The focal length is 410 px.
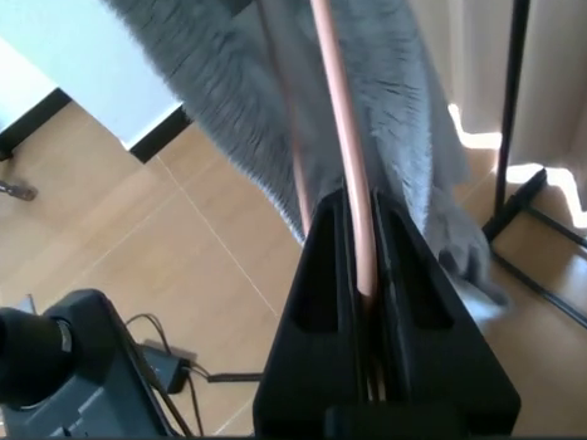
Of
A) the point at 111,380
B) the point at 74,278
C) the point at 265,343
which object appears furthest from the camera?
the point at 74,278

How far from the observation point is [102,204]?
1714mm

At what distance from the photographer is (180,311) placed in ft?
4.29

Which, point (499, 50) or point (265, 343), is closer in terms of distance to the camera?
point (499, 50)

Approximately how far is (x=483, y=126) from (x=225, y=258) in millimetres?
861

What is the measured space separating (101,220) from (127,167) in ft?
0.80

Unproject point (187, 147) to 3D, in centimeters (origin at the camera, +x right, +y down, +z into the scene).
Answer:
(-41.6, -28.7, 166.0)

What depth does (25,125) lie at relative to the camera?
2.17m

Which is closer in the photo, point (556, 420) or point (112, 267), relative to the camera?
point (556, 420)

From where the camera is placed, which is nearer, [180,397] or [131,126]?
[180,397]

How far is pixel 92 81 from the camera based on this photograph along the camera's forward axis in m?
1.48

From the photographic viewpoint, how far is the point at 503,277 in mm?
940

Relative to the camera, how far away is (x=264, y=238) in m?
1.30

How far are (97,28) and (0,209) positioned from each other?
1.08 m

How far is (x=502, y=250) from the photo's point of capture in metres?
0.96

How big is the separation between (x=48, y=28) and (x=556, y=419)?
5.593 feet

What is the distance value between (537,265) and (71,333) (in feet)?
3.06

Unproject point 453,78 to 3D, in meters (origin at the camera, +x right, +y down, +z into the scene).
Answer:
(0.416, -0.369, 1.029)

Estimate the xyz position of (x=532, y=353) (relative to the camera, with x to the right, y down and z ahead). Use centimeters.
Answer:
(52.1, 29.3, 84.3)

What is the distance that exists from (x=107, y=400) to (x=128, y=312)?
1066 mm

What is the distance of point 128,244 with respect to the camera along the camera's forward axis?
154.6 cm

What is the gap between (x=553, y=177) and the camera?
960 mm

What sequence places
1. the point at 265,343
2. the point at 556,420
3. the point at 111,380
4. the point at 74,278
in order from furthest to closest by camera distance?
the point at 74,278 > the point at 265,343 > the point at 556,420 > the point at 111,380
